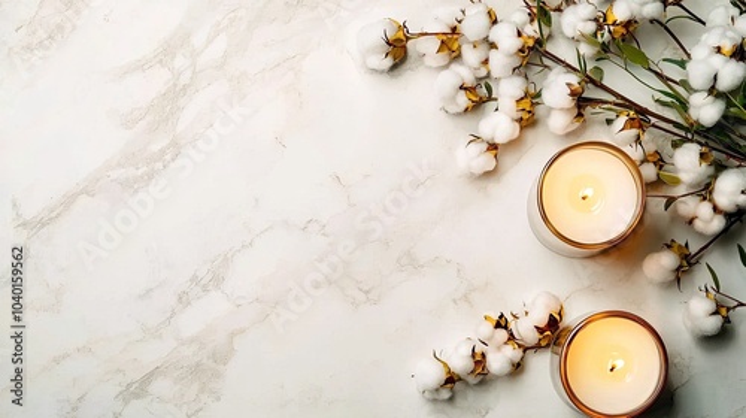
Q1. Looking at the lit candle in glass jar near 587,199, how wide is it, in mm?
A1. Roughly 79 millimeters

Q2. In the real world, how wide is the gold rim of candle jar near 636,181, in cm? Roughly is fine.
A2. Roughly 8 centimeters

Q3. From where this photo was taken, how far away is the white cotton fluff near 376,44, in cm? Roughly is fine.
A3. Roughly 101 centimeters

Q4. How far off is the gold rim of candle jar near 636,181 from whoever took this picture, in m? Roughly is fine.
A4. Roughly 0.97 meters

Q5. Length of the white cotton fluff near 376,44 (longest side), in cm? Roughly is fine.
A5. Roughly 4 centimeters

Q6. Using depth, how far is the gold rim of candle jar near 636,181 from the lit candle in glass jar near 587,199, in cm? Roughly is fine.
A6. Roughly 4 centimeters

